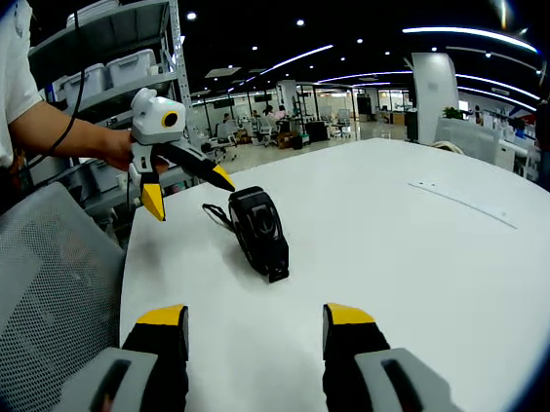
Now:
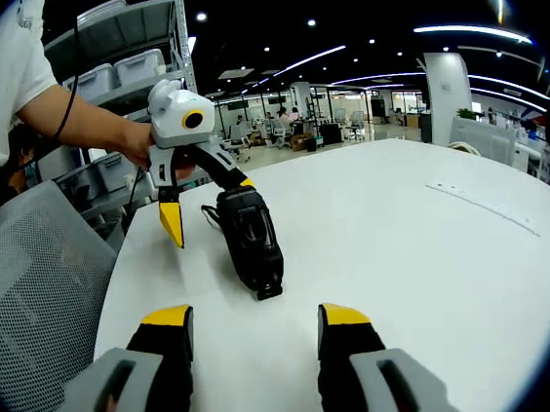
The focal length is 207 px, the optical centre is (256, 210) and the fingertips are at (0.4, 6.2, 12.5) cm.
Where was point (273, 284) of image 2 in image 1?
[281, 269]
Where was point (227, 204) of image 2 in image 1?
[241, 203]
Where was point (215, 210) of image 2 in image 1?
[217, 208]
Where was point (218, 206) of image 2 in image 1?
[231, 205]
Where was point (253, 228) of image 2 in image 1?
[265, 222]
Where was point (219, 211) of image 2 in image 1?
[233, 209]
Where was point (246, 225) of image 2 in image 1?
[259, 220]
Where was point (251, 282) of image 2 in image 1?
[262, 268]
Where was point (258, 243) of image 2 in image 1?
[269, 234]
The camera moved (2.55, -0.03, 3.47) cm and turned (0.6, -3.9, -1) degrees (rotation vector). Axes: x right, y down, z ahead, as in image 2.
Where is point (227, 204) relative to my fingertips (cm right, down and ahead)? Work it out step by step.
Match in image 1: (241, 203)
Lens distortion: small
Without the rotation = (241, 203) rotated by (-0.6, 3.9, 1) degrees = (255, 205)
Parallax in x = 255 - 227 = 28 px
Pixels from centre = 255 - 256 = -1 px
Depth = (focal length × move right - pixels from centre × move ahead) / parallax = (207 × 2.55 - (-1) × 3.47) / 28 = (527.85 - (-3.47)) / 28 = 531.32 / 28 = 19.0 cm
Right of the camera = (x - centre x) × depth / focal length = (227 - 256) × 19.0 / 207 = -2.7 cm
Down from the camera = (y - centre y) × depth / focal length = (204 - 210) × 19.0 / 207 = -0.6 cm
From the fingertips = (right, down, depth) - fingertips = (-2.7, -0.6, 19.0) - (0.4, 6.2, 12.5) = (-3.1, -6.8, 6.5) cm
Between the fingers? no
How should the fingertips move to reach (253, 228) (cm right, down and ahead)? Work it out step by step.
Match in image 1: (265, 222)
Lens distortion: small
Without the rotation = (265, 222) rotated by (-0.6, 3.9, 1) degrees = (279, 225)
Parallax in x = 279 - 253 = 26 px
Pixels from centre = 279 - 256 = 23 px
Depth = (focal length × move right - pixels from centre × move ahead) / parallax = (207 × 2.55 - 23 × 3.47) / 26 = (527.85 - 79.81) / 26 = 448.04 / 26 = 17.2 cm
Right of the camera = (x - centre x) × depth / focal length = (253 - 256) × 17.2 / 207 = -0.2 cm
Down from the camera = (y - centre y) × depth / focal length = (228 - 210) × 17.2 / 207 = 1.5 cm
From the fingertips = (right, down, depth) - fingertips = (-0.2, 1.5, 17.2) - (0.4, 6.2, 12.5) = (-0.6, -4.7, 4.7) cm
Between the fingers? no
